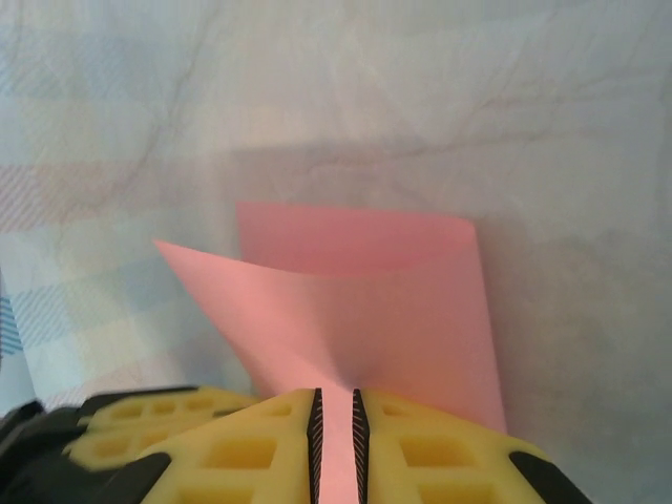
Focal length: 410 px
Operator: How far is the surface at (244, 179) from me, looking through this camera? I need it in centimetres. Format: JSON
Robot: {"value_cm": 13.0}
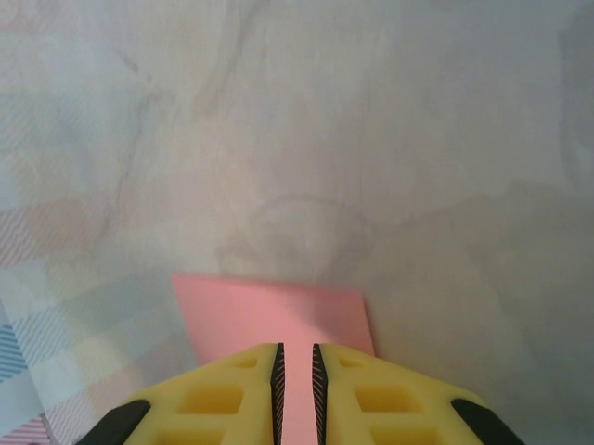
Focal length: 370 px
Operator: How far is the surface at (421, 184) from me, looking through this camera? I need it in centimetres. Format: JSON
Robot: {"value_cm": 7.3}
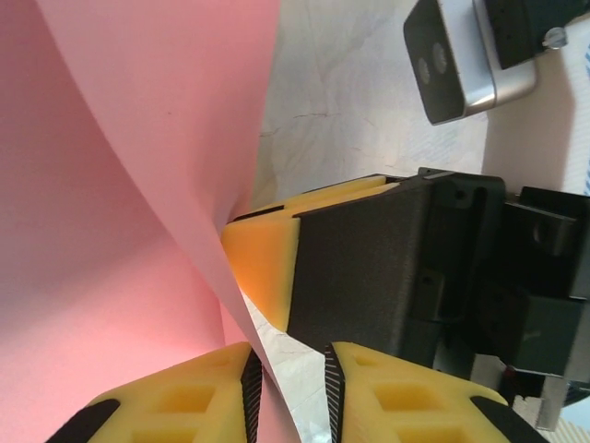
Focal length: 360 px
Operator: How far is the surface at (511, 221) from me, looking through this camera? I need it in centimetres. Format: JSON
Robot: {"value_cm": 9.8}
